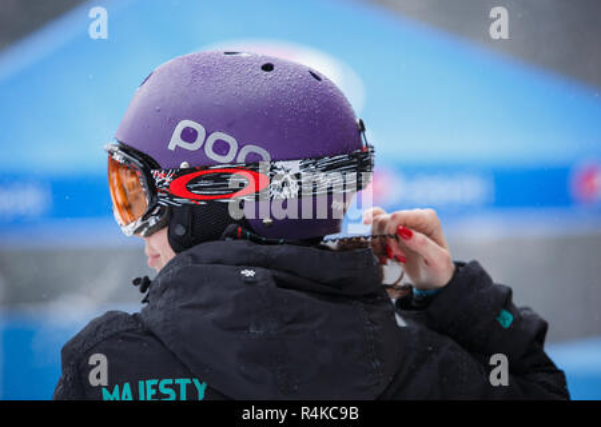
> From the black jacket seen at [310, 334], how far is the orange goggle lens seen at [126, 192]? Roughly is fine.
0.34 m
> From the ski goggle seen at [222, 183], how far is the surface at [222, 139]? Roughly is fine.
0.05 m
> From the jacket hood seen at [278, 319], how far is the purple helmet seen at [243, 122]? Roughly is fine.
0.23 m
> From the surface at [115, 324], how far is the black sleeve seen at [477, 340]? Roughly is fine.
0.44 m
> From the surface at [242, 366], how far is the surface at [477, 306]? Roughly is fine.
0.35 m
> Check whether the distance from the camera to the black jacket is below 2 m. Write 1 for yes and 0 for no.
1
